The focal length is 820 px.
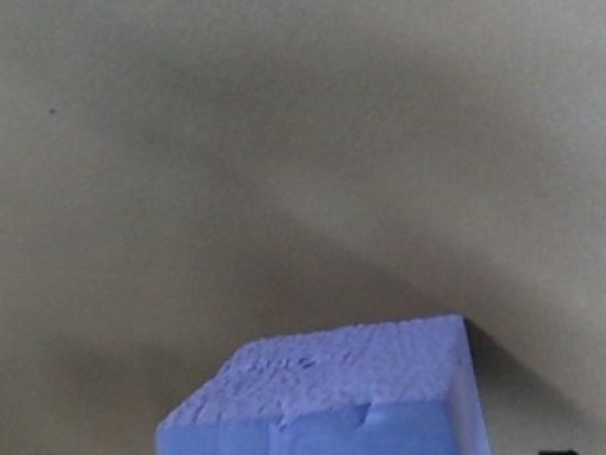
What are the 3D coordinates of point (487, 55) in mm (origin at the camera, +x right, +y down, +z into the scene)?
(44, -41, 188)

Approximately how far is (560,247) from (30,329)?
143 millimetres

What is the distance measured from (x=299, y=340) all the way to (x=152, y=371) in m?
0.045

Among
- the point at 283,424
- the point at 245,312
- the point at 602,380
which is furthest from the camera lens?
the point at 245,312

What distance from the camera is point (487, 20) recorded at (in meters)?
0.187

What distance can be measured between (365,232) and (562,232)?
0.156 ft

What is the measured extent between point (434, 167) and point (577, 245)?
0.126 feet

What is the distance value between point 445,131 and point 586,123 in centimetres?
3.3

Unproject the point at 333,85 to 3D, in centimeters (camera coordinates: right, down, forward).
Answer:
(0.8, -3.5, 19.9)

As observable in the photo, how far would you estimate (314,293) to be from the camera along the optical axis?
0.208 m

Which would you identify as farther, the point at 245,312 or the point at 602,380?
the point at 245,312

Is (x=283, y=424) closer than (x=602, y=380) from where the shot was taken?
Yes

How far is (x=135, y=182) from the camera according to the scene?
0.216 metres

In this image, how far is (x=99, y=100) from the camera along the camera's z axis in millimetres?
216

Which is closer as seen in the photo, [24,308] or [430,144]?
[430,144]

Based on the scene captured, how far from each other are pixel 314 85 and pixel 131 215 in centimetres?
6.0

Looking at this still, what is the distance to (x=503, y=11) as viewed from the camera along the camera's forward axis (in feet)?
0.608

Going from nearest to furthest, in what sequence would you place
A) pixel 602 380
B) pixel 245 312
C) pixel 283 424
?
1. pixel 283 424
2. pixel 602 380
3. pixel 245 312

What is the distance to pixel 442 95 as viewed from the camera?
0.630 feet

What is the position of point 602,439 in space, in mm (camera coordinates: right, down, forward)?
(72, 50, 194)

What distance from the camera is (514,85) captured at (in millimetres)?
187

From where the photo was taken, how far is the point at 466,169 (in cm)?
19.3

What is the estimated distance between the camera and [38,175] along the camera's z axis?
22.3 cm
